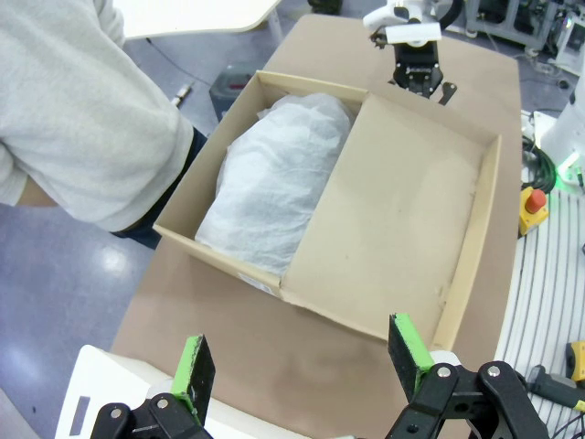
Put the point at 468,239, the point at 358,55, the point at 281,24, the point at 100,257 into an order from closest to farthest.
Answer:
the point at 468,239
the point at 358,55
the point at 100,257
the point at 281,24

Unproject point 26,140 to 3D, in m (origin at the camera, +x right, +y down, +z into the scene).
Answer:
(-0.462, -0.146, 0.429)

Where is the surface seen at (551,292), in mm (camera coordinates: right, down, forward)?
(537, 140, 531)

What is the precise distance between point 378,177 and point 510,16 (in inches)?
87.90

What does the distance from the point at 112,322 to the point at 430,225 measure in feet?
5.647

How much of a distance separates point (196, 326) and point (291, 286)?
21.5 cm

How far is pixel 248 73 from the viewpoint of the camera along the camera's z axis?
1.406 metres

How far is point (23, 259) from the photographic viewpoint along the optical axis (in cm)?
187.7

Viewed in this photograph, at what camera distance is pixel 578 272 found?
53.1cm

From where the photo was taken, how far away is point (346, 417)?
16.43 inches

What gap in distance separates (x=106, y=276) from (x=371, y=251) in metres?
1.751

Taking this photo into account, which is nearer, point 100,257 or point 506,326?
point 506,326

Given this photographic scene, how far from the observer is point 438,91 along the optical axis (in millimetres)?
622

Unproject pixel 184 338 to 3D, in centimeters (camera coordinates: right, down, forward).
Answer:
(-17.8, 18.7, 50.2)

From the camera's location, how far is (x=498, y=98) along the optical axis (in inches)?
23.54

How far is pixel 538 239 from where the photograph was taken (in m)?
0.579

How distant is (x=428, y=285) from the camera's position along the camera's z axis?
0.418 metres

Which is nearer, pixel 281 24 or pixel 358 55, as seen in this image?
pixel 358 55

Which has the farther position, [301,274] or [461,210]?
[461,210]

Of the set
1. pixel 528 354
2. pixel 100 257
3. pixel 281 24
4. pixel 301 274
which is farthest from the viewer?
pixel 281 24

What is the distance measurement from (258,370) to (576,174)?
801 mm

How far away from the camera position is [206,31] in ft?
2.792

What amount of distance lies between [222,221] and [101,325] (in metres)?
1.595
